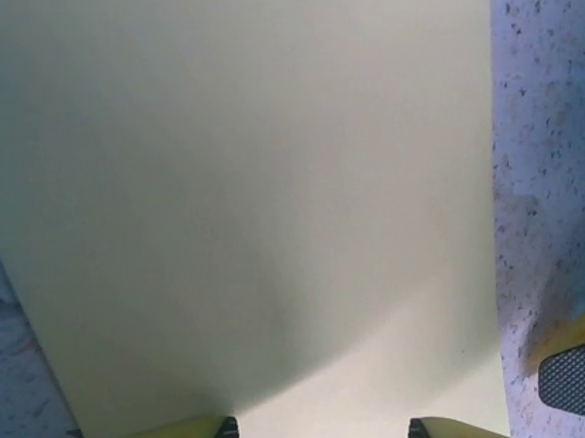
In this picture, how far from the camera is the point at <180, 365>? I need it in centimeters. Tell me briefly. Approximately 8.4 cm.
Say whether the point at <121, 167> is located less than 4 cm from the camera that shot this. No.
Checking: how far is the point at <417, 311> from the point at <393, 81>? I need it in centimeters. Tell me briefly. Approximately 4.9 cm.
Compute the depth of the point at <417, 311> in camera coordinates. I need it in centimeters. Tell me briefly. Maybe 11.7 cm.
Can you tell how far the point at <548, 304> is from the camera? I need it in centimeters. Tell me briefly. It's roughly 15.4 cm from the lens.
